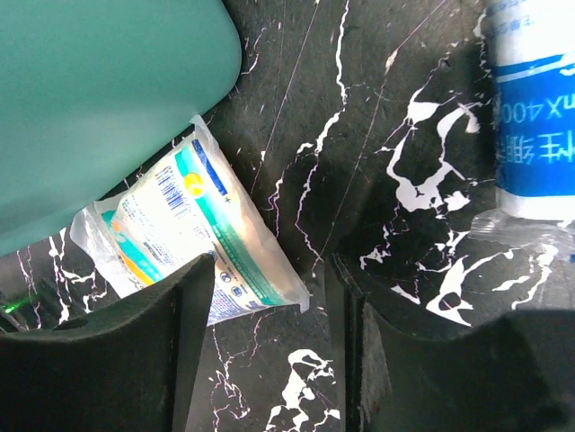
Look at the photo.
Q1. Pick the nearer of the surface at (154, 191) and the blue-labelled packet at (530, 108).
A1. the blue-labelled packet at (530, 108)

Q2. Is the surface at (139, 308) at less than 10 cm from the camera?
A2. yes

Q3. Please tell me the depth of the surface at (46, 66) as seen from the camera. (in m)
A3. ~0.069 m

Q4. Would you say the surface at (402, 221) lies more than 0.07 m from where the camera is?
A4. yes

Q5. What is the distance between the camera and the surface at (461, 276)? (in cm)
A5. ~13.3 cm

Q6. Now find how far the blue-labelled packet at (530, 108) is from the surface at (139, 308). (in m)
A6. ~0.104 m

